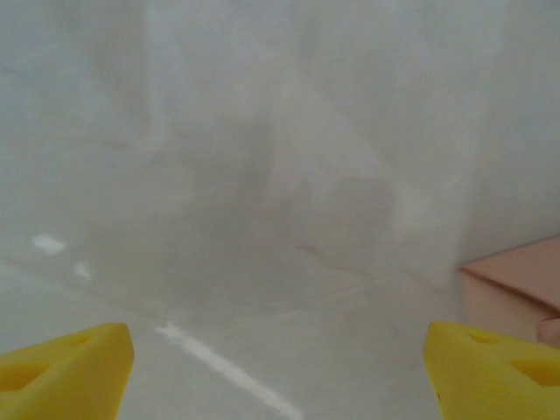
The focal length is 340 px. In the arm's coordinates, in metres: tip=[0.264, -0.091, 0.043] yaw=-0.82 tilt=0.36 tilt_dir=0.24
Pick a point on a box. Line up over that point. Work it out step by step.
Box: pixel (516, 280)
Going straight down, the gripper lands at: (262, 300)
Error right in the image ≈ 0.094 m
Error up in the image ≈ 0.004 m
Image right, in the arm's axes = (cos(yaw), sin(yaw)) = (cos(-0.82), sin(-0.82)) = (0.682, -0.731)
Image up, in the arm's axes = (-sin(yaw), cos(yaw)) = (0.731, 0.682)
Move = error right × image right + error up × image up = 0.094 × (0.682, -0.731) + 0.004 × (0.731, 0.682) = (0.067, -0.066) m
New position = tip + move = (0.264, -0.091) + (0.067, -0.066) = (0.331, -0.157) m
Distance to move = √(0.067² + (-0.066)²) = 0.094 m
Lined up to begin with (within 0.02 m)? 0.094 ≥ 0.02, so no
